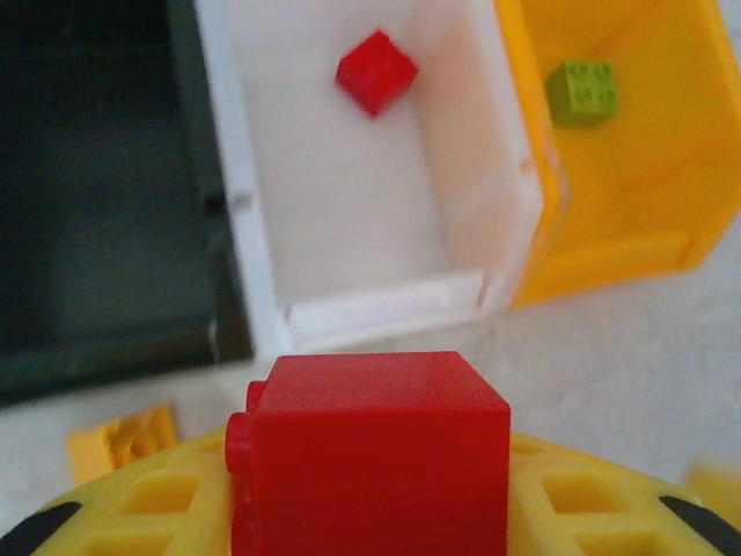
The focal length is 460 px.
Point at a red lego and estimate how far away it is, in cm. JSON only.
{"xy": [376, 72], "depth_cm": 23.6}
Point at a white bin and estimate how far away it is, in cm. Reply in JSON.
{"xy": [371, 306], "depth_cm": 19.8}
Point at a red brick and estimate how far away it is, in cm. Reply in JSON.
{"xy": [371, 453], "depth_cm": 5.9}
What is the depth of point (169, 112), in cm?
23.1
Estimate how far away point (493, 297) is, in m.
0.213
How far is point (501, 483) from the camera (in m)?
0.060
